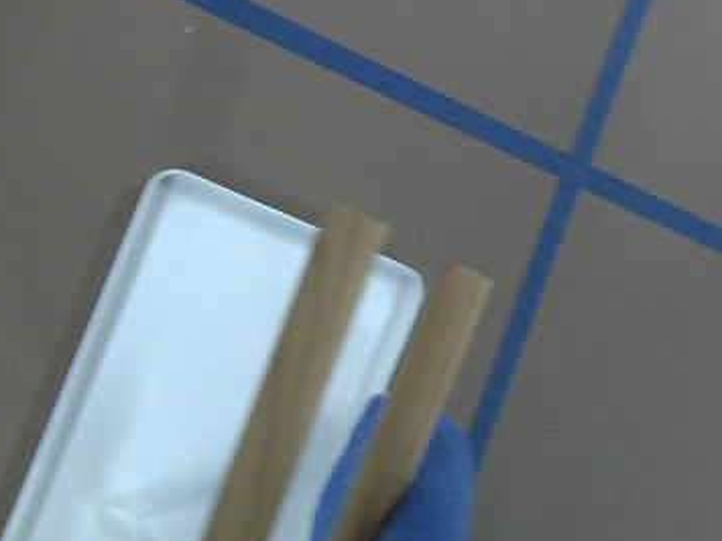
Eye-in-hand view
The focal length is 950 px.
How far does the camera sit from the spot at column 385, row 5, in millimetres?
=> around 346mm
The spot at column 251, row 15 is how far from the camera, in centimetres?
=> around 33.1cm
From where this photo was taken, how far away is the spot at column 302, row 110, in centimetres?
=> around 34.1cm
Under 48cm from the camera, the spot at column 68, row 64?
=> yes
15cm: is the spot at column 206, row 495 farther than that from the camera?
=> yes
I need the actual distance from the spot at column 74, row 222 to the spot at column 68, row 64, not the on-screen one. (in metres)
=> around 0.052m
